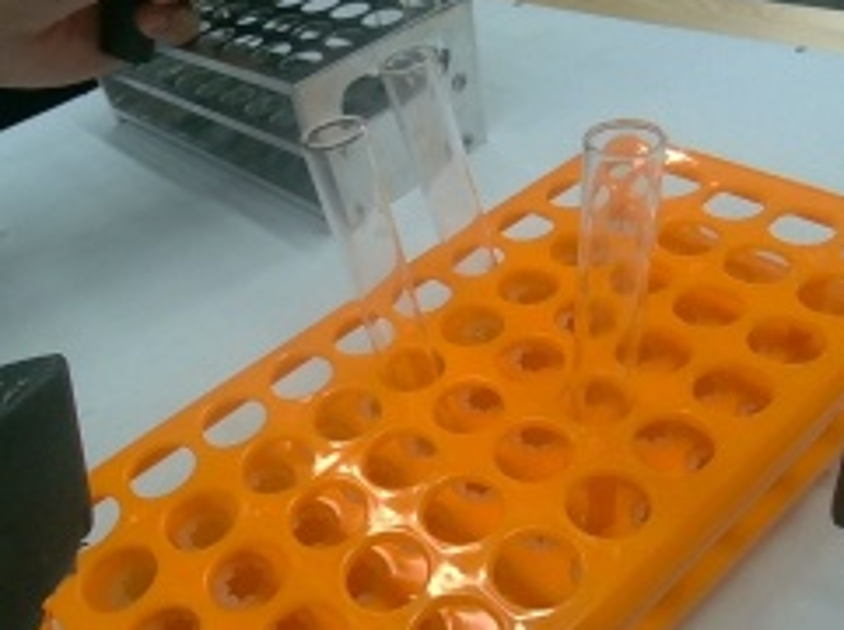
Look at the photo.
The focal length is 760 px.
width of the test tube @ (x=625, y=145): 13 millimeters.
